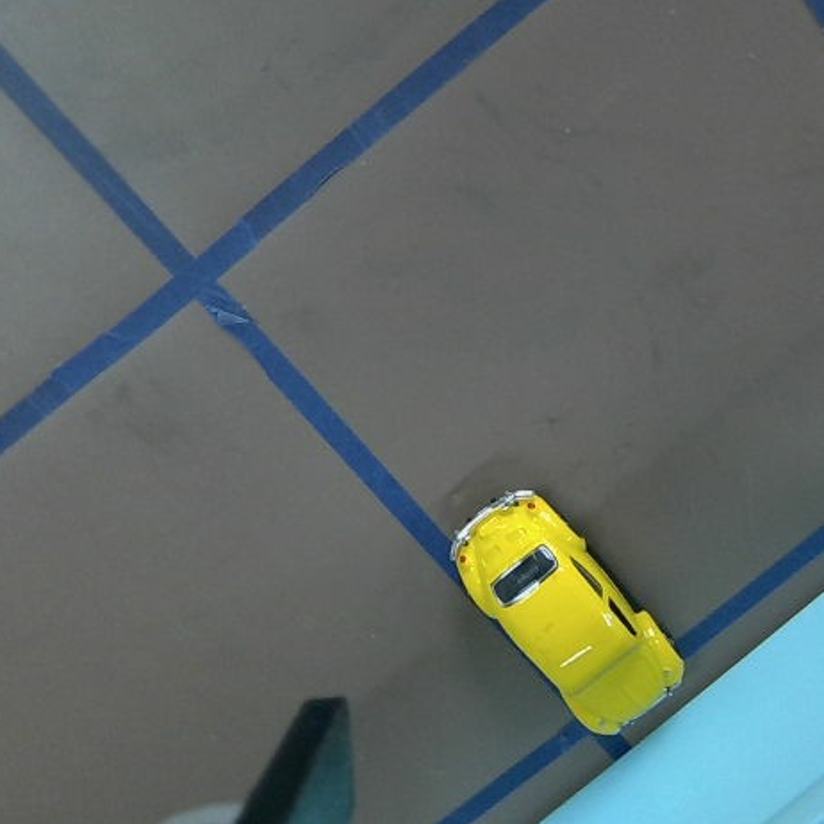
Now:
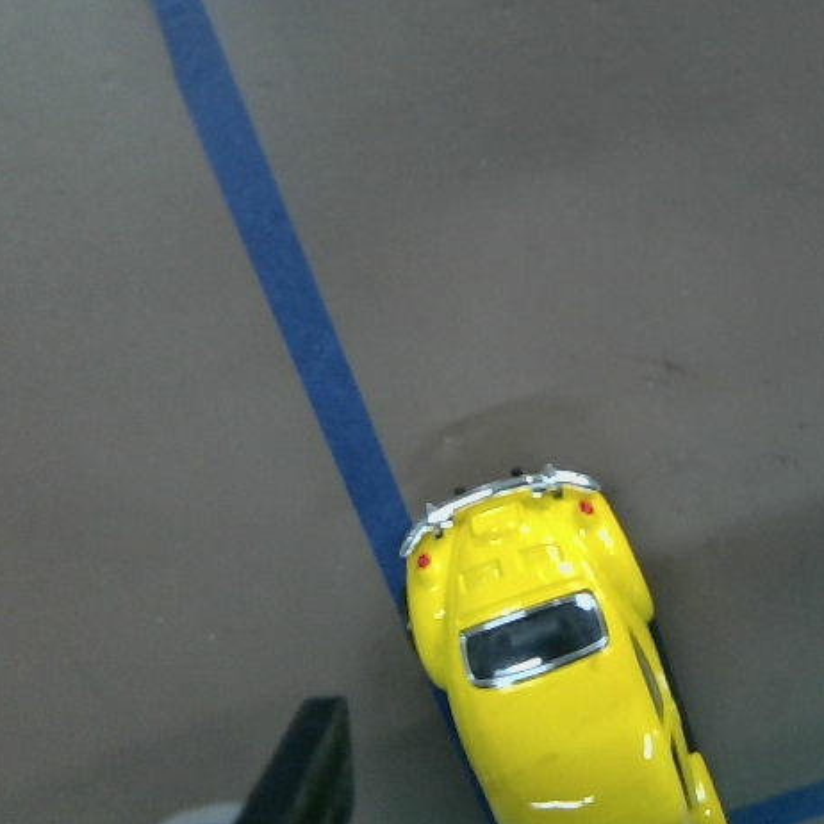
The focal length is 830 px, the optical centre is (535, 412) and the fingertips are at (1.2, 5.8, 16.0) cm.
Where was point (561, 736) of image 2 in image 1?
[551, 615]
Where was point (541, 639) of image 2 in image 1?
[529, 575]
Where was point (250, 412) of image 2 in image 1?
[354, 518]
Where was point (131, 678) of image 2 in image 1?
[339, 672]
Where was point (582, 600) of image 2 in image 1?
[542, 549]
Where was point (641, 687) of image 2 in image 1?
[583, 582]
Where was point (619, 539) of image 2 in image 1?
[553, 515]
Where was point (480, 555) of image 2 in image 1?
[488, 546]
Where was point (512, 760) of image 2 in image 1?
[532, 633]
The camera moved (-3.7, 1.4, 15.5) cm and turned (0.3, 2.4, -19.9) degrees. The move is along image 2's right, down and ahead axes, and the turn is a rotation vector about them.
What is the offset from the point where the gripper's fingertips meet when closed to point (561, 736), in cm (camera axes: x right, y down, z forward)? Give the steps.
In image 1: (551, 615)
Lens distortion: small
Corrected for the turn = (551, 615) rotated by (-0.3, -2.4, 19.9) degrees = (446, 607)
Disparity in y = 607 - 736 = -129 px
Pixels from centre = 607 - 412 = 195 px
Depth = (focal length · move down - pixels from centre · move ahead) / disparity = (830 · 1.4 - 195 · 15.5) / (-129) = (1162 - 3022.5) / (-129) = -1860.5 / (-129) = 14.4 cm
Right of the camera = (x - centre x) · depth / focal length = (561 - 535) · 14.4 / 830 = 0.5 cm
Down from the camera = (y - centre y) · depth / focal length = (736 - 412) · 14.4 / 830 = 5.6 cm
From the fingertips = (right, down, depth) - fingertips = (0.5, 5.6, 14.4) - (1.2, 5.8, 16.0) = (-0.7, -0.2, -1.6) cm
Between the fingers? yes
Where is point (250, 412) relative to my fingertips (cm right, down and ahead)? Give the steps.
In image 1: (354, 518)
Lens distortion: small
Corrected for the turn = (354, 518) rotated by (-0.3, -2.4, 19.9) degrees = (291, 449)
Disparity in x = 291 - 250 = 41 px
Pixels from centre = 291 - 535 = -244 px
Depth = (focal length · move right - pixels from centre · move ahead) / disparity = (830 · (-3.7) - (-244) · 15.5) / 41 = (-3071 - (-3782)) / 41 = 711 / 41 = 17.3 cm
Right of the camera = (x - centre x) · depth / focal length = (250 - 535) · 17.3 / 830 = -5.9 cm
Down from the camera = (y - centre y) · depth / focal length = (412 - 412) · 17.3 / 830 = 0.0 cm
From the fingertips = (right, down, depth) - fingertips = (-5.9, 0.0, 17.3) - (1.2, 5.8, 16.0) = (-7.1, -5.8, 1.3) cm
Between the fingers? no
